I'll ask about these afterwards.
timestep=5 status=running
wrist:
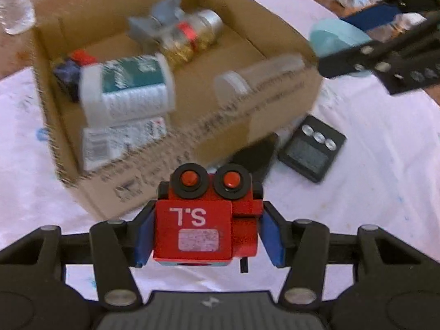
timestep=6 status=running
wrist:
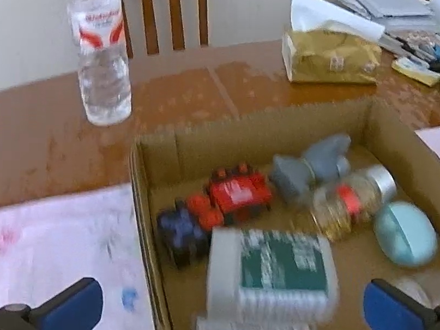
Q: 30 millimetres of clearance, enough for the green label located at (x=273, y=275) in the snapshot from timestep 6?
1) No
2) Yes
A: 1) No
